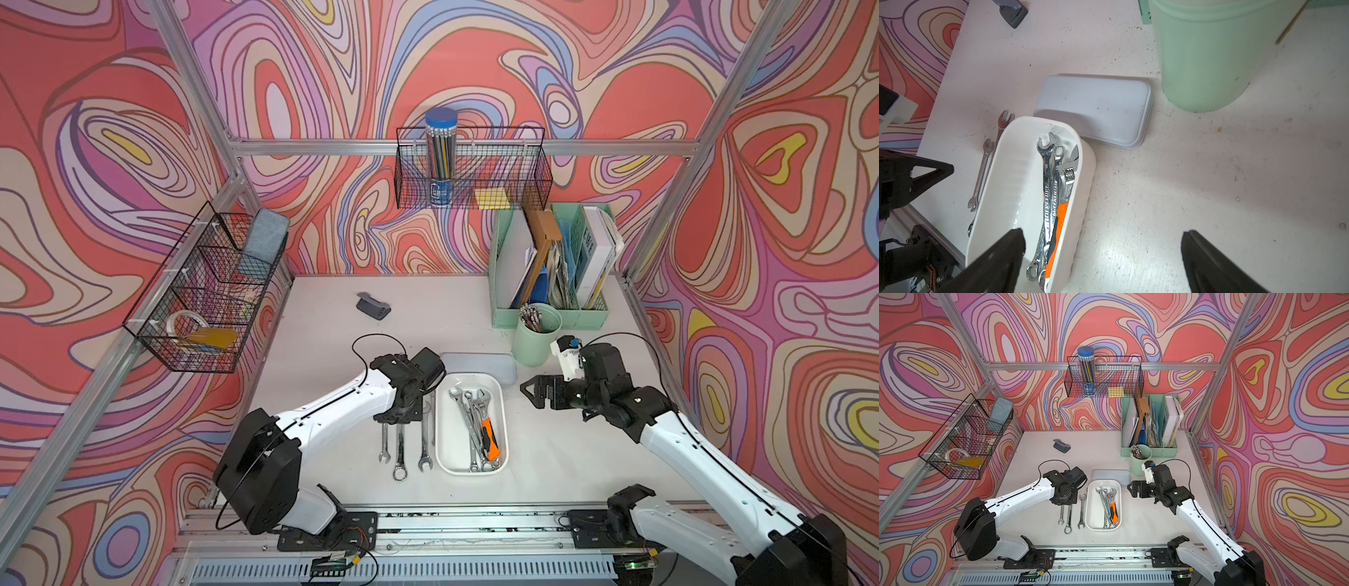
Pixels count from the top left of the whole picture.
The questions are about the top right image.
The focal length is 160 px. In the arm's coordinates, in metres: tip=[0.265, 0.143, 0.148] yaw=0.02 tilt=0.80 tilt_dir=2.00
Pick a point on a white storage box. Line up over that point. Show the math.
White storage box: at (1010, 177)
Spot straight below the gripper: (1148, 213)
Offset right in the picture ≈ -0.240 m
Offset up in the picture ≈ 0.048 m
Picture right, in the arm's axes = (cos(yaw), sin(yaw)) = (cos(0.02), sin(0.02)) = (1.000, 0.020)
Picture up, in the arm's axes = (-sin(yaw), cos(yaw)) = (-0.020, 1.000)
Move = offset right × picture right + offset up × picture up = -0.240 × (1.000, 0.020) + 0.048 × (-0.020, 1.000) = (-0.241, 0.043) m
Target = tip + move = (0.265, 0.143) + (-0.241, 0.043) = (0.024, 0.186) m
Length of the move = √((-0.241)² + 0.043²) = 0.245 m
Lined up already (within 0.02 m)? 0.245 ≥ 0.02, so no
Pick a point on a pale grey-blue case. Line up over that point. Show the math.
Pale grey-blue case: at (1095, 109)
Spot straight below the gripper: (1148, 213)
Offset right in the picture ≈ -0.069 m
Offset up in the picture ≈ 0.142 m
Picture right, in the arm's axes = (cos(yaw), sin(yaw)) = (cos(0.02), sin(0.02)) = (1.000, 0.020)
Picture up, in the arm's axes = (-sin(yaw), cos(yaw)) = (-0.020, 1.000)
Move = offset right × picture right + offset up × picture up = -0.069 × (1.000, 0.020) + 0.142 × (-0.020, 1.000) = (-0.072, 0.141) m
Target = tip + move = (0.265, 0.143) + (-0.072, 0.141) = (0.193, 0.284) m
Length of the move = √((-0.072)² + 0.141²) = 0.158 m
Lined up already (within 0.02 m)? 0.158 ≥ 0.02, so no
